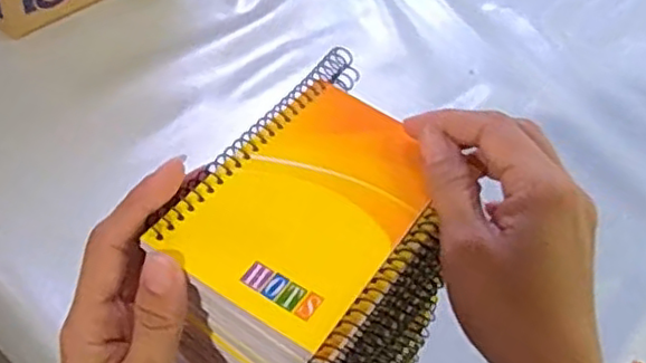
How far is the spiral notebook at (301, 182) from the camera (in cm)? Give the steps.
Edge pixels: (147, 246), (345, 48)
Real size ≈ 12.0 cm
Size in pixels = sqrt((345 - 147)^2 + (246 - 48)^2) = 280 px
Focal length ≈ 700 px
Distance from the camera = focal length * real size / size in pixels = 700 * 12.0 / 280 = 30.0 cm
